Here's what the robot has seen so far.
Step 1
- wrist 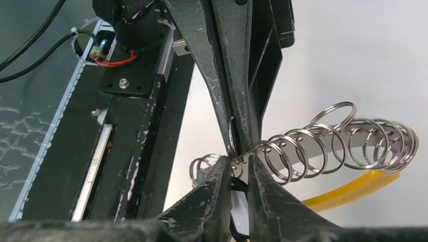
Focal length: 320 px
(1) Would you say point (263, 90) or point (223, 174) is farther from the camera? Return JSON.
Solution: {"value": "point (263, 90)"}
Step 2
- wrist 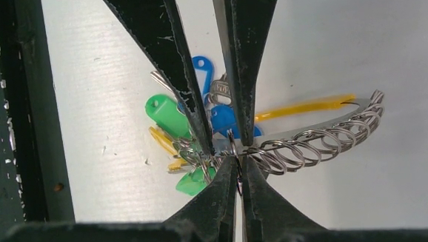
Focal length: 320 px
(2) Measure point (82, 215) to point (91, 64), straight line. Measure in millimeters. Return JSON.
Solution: {"value_mm": 128}
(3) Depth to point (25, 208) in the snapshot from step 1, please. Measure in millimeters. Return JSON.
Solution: {"value_mm": 378}
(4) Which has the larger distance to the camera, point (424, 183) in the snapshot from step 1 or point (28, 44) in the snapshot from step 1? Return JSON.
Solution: {"value": "point (28, 44) in the snapshot from step 1"}
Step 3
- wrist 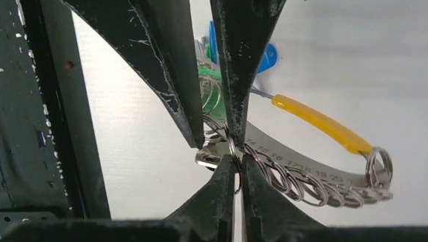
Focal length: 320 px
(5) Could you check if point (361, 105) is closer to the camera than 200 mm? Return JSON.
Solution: {"value": false}
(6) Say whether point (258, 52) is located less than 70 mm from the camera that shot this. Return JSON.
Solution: {"value": false}
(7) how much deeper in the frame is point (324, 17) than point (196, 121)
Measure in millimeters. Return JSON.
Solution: {"value_mm": 134}
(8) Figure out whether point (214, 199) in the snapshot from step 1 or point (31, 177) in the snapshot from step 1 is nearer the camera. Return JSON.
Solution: {"value": "point (214, 199) in the snapshot from step 1"}
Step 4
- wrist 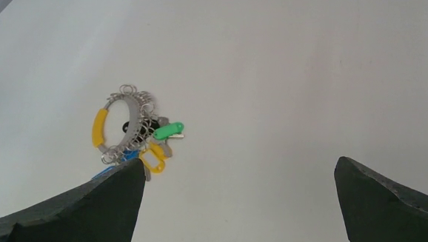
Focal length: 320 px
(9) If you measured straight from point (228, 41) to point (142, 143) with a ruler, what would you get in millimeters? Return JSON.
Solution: {"value_mm": 256}
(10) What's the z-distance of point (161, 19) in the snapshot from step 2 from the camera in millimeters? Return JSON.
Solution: {"value_mm": 103}
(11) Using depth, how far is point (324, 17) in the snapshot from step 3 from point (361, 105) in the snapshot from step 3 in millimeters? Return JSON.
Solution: {"value_mm": 92}
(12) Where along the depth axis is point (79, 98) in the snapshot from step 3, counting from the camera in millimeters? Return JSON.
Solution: {"value_mm": 325}
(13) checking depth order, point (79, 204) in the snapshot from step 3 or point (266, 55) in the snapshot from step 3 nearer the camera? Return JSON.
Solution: {"value": "point (266, 55) in the snapshot from step 3"}
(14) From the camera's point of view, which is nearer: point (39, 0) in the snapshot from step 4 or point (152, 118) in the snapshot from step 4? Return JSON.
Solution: {"value": "point (152, 118) in the snapshot from step 4"}
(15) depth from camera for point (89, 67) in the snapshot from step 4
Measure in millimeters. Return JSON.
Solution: {"value_mm": 655}
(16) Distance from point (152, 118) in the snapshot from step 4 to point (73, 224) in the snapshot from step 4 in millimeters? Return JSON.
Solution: {"value_mm": 459}
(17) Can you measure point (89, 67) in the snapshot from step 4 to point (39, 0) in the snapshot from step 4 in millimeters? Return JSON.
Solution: {"value_mm": 343}
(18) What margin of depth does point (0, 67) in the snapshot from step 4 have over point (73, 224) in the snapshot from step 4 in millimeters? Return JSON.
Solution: {"value_mm": 631}
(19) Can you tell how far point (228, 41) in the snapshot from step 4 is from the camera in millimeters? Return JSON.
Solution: {"value_mm": 614}
